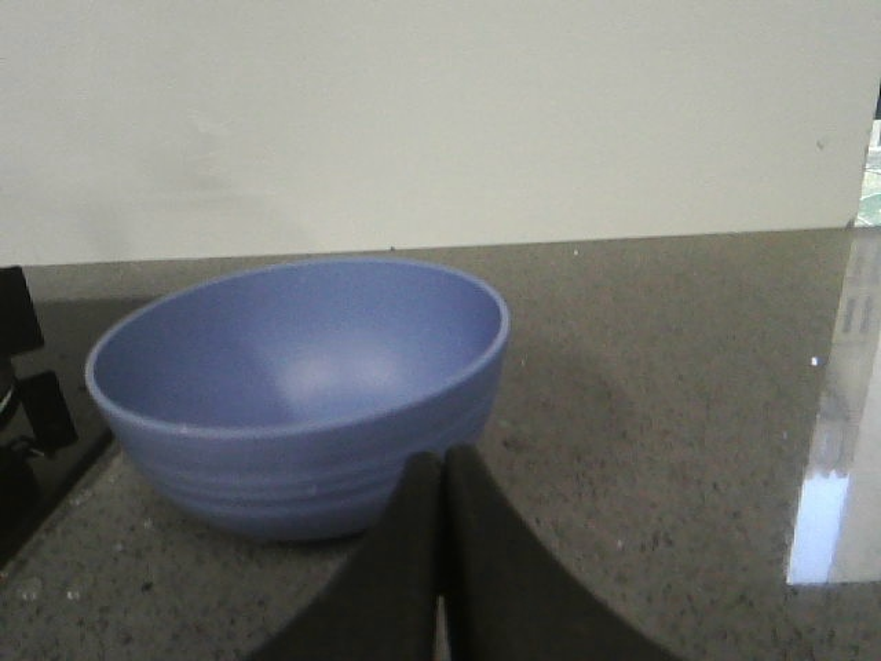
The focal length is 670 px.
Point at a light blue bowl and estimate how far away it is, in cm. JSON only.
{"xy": [273, 393], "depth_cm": 30.4}
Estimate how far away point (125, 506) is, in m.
0.272
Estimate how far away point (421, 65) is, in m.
0.521
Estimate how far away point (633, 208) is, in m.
0.565
